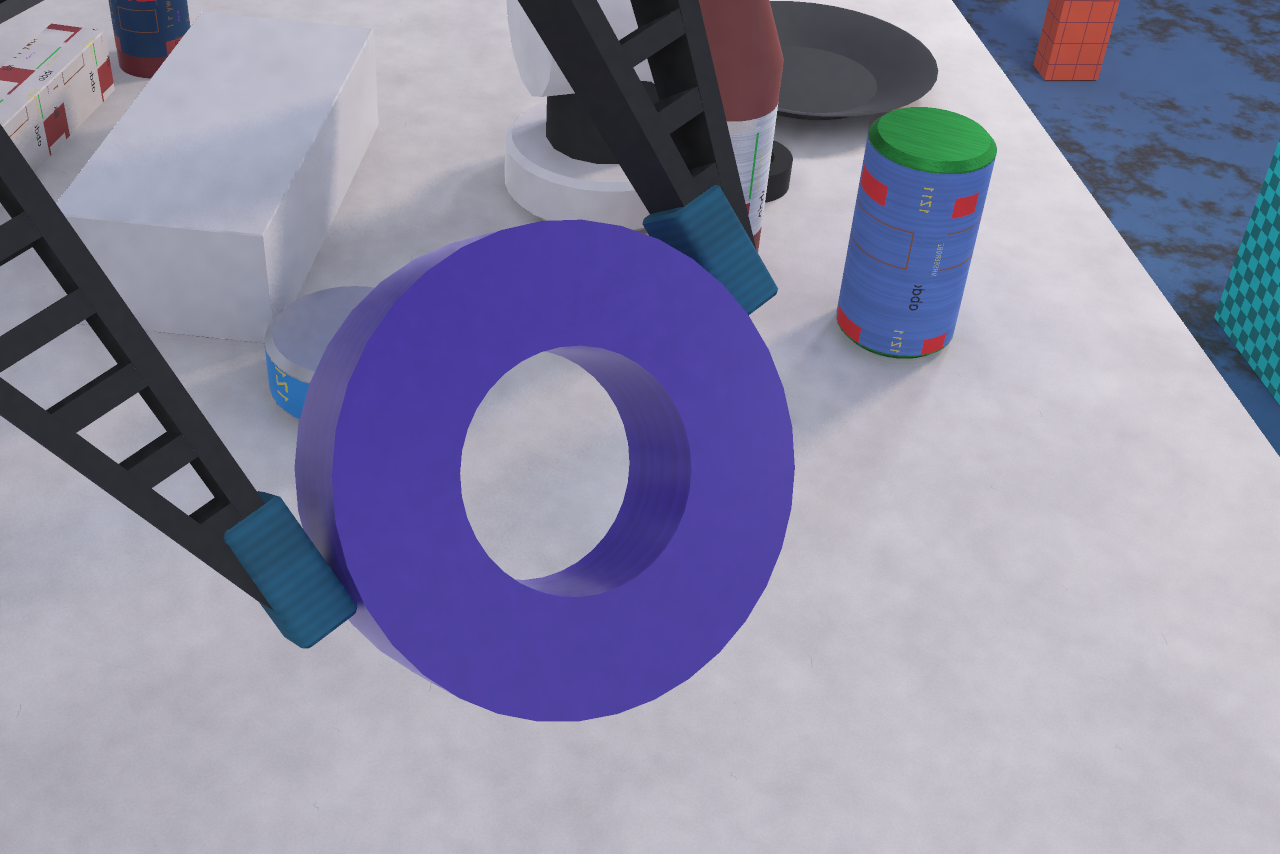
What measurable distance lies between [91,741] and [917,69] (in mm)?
739

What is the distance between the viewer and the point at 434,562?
0.185 meters

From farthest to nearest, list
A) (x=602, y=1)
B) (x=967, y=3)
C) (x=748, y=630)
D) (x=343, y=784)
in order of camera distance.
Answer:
(x=967, y=3) → (x=602, y=1) → (x=748, y=630) → (x=343, y=784)

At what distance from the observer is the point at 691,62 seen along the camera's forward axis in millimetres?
203

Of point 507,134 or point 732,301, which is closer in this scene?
point 732,301

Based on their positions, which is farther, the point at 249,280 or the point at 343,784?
the point at 249,280

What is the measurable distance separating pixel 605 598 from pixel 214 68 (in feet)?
2.564

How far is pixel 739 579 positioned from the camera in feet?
0.667

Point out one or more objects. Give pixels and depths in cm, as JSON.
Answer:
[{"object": "box", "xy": [228, 172], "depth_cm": 80.6}, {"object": "can", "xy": [914, 230], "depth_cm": 77.6}]

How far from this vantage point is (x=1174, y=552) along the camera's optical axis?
2.368 ft

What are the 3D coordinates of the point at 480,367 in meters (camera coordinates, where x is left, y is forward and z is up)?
(0.020, 0.187, 0.007)

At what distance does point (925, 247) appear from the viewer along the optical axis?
2.562 feet

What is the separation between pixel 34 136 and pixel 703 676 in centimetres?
55.5

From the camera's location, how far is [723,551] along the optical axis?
0.202 meters

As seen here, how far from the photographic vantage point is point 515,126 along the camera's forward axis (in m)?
0.935

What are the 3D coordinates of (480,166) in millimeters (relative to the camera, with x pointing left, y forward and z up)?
(101, 964, 166)

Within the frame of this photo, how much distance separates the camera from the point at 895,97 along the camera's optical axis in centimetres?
105.0

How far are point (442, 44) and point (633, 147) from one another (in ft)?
3.070
